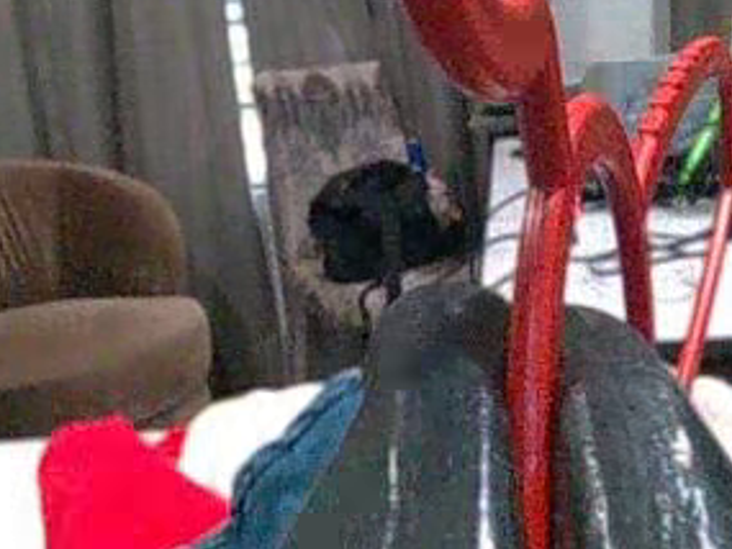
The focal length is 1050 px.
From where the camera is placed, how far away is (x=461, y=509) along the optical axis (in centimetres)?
6.5

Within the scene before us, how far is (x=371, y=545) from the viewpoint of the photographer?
0.210 feet

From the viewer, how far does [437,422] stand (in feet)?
0.23

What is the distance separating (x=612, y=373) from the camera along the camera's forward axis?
77 mm

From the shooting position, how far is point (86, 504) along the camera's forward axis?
0.36 metres

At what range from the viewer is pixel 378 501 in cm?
6.7

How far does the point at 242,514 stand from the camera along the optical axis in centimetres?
29.3

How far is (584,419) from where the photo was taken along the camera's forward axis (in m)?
0.07
